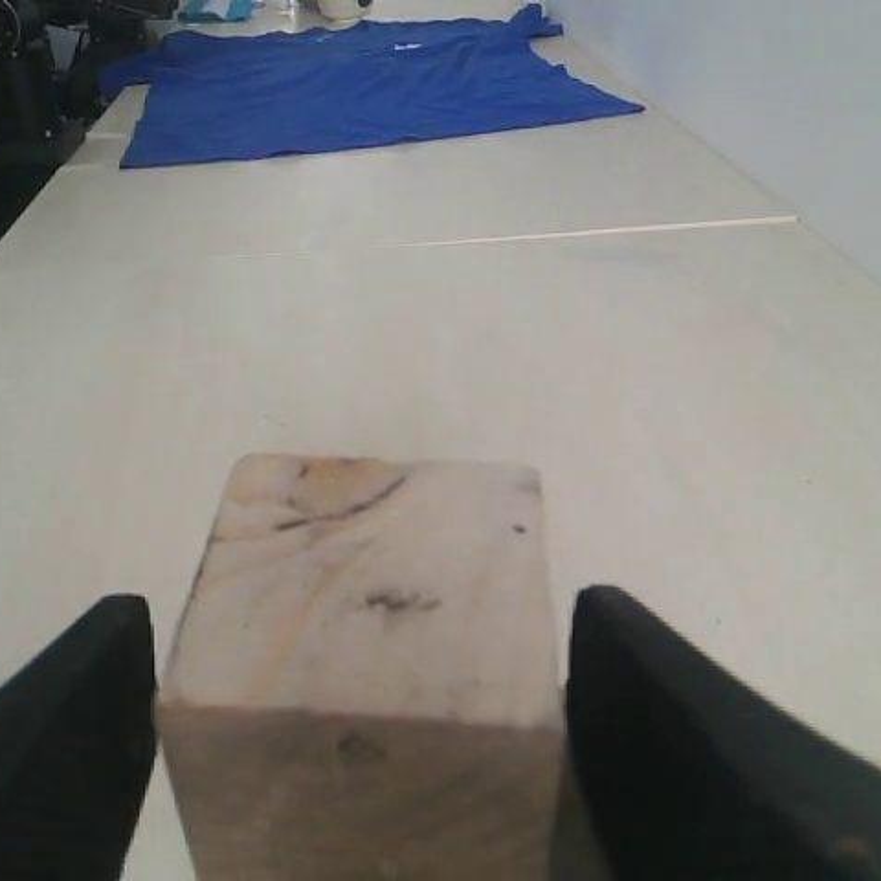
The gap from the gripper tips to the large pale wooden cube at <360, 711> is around 1.4 inches.
